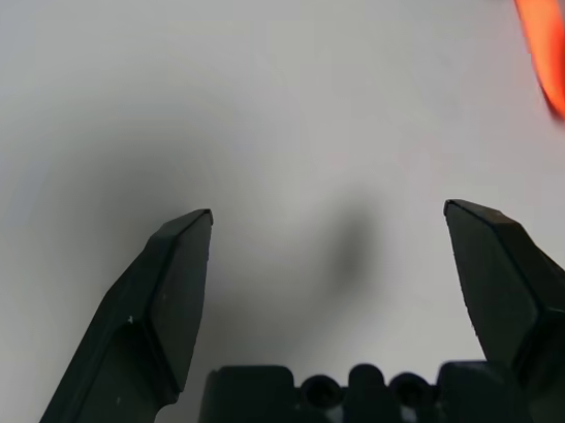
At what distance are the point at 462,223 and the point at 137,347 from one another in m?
0.086

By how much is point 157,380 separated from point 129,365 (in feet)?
0.034

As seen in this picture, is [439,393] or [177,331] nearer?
[439,393]

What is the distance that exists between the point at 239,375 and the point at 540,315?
5.5cm

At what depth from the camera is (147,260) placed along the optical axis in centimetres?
9.1

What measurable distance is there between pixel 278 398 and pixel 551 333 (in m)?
0.052

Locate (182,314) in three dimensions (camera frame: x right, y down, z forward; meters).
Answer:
(-0.023, 0.024, 0.096)

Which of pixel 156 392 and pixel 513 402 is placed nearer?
pixel 513 402

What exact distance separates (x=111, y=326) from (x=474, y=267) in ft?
0.277

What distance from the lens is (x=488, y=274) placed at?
9.4 centimetres

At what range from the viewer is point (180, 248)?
97mm

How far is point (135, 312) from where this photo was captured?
0.077 meters

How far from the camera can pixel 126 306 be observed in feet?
0.258

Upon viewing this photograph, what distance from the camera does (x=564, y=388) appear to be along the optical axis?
0.232 feet

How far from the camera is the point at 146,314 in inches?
3.04

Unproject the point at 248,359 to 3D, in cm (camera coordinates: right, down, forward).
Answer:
(-1.2, 5.4, 15.0)

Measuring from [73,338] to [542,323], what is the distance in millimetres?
138

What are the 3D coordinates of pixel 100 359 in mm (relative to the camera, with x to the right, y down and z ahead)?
(-31, 25, 70)

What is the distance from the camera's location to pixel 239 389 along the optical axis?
0.065 metres

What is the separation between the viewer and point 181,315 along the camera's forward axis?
9.5 cm
